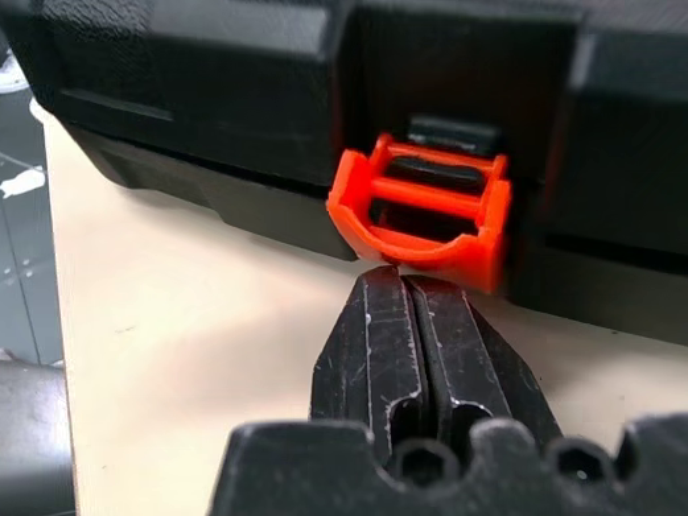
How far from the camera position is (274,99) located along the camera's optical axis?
8.5cm

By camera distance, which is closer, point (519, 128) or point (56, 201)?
point (519, 128)

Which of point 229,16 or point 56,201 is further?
point 56,201

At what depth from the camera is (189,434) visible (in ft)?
0.335

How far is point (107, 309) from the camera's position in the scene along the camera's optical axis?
0.126m

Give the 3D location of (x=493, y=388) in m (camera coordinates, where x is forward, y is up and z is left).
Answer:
(0.062, -0.016, -0.018)

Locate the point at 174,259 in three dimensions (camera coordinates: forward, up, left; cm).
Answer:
(13.3, 0.0, 4.2)

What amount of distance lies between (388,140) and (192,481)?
7.1 cm

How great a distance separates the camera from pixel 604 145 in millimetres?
74

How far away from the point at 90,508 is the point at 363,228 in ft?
0.236

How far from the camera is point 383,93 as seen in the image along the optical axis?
8.3 cm

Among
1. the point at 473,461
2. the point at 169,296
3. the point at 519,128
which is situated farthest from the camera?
the point at 169,296

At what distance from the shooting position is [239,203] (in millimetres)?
125

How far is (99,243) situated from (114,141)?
0.030m

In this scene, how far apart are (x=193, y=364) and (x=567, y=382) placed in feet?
0.249

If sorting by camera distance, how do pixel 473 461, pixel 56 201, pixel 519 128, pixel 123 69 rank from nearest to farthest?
pixel 473 461 → pixel 519 128 → pixel 123 69 → pixel 56 201

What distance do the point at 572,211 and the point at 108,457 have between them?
0.096 m

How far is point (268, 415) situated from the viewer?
102 mm

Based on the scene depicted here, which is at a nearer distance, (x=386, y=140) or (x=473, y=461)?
(x=473, y=461)

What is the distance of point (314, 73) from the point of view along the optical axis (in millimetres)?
81

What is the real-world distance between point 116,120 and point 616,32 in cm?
9.6

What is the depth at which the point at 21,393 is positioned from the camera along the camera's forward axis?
296mm

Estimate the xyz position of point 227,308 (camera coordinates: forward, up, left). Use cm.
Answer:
(12.0, -1.1, 2.6)
